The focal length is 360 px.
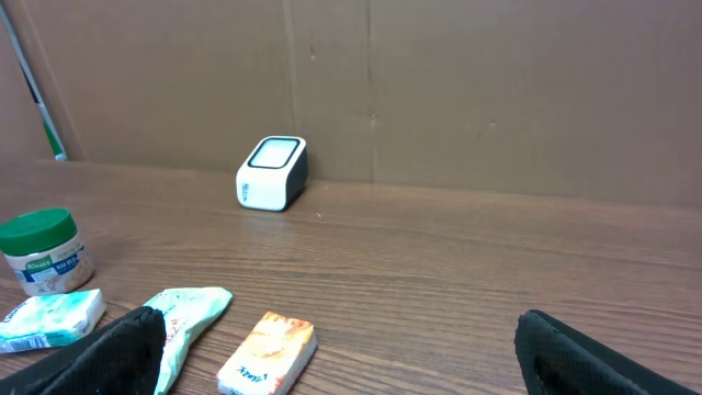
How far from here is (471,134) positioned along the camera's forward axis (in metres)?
0.568

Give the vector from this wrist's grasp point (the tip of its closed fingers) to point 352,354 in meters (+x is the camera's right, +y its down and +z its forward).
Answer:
(0.004, 0.104, 0.215)

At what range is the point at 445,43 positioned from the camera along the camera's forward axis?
0.524 m

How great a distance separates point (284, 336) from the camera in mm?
300

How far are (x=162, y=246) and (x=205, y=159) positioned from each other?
32.2 centimetres

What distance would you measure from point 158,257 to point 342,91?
378mm

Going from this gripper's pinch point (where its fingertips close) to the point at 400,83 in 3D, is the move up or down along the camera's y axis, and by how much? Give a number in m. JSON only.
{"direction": "up", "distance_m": 0.214}

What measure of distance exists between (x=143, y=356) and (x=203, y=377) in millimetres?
249

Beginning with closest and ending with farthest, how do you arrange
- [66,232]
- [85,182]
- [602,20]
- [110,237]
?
[66,232] < [602,20] < [110,237] < [85,182]

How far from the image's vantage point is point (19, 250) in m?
0.365

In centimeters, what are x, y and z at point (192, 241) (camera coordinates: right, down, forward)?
(-21.7, 6.4, 49.5)

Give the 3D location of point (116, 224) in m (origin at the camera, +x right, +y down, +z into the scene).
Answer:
(-0.363, 0.044, 0.555)

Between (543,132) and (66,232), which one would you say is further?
(543,132)

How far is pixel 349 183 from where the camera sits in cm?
65.5

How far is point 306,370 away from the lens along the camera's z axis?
0.977ft

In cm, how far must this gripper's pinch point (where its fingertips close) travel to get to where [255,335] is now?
24.0

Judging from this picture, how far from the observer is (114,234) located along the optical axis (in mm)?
526

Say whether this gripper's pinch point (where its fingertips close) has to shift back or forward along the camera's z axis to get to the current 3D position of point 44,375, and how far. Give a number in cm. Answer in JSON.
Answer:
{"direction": "back", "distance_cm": 3.5}

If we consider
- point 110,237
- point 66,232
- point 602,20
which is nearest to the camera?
point 66,232

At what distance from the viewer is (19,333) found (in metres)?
0.319

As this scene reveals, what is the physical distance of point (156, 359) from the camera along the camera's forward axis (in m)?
0.092

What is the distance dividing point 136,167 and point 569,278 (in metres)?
0.852

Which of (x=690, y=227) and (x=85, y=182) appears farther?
(x=85, y=182)

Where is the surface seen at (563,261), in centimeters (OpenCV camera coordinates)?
(25.2, 7.7, 41.4)

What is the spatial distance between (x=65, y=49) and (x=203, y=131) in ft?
1.224

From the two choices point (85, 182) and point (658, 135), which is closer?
point (658, 135)

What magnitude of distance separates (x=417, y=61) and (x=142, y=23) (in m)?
0.537
